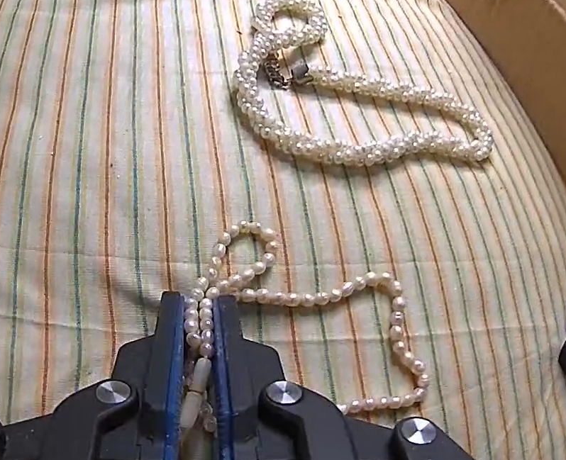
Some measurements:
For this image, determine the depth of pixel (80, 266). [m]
I'd estimate 0.12 meters.

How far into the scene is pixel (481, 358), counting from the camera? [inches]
That's 6 inches.

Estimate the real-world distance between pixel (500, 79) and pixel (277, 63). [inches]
Somewhere around 6 inches.

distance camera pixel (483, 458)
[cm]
It's roughly 13 centimeters from the lens.

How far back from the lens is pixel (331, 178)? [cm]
Its depth is about 16 centimeters.

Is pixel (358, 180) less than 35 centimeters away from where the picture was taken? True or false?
True.

